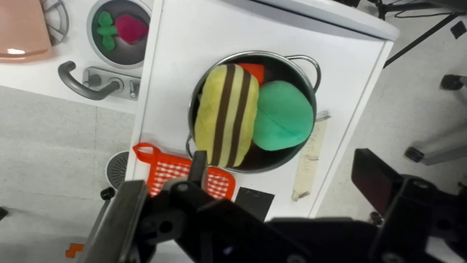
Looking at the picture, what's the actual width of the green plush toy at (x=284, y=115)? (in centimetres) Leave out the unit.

5.5

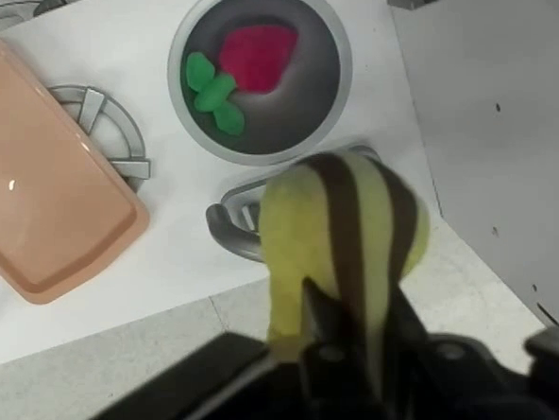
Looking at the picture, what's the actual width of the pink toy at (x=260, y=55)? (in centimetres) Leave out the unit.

6.1

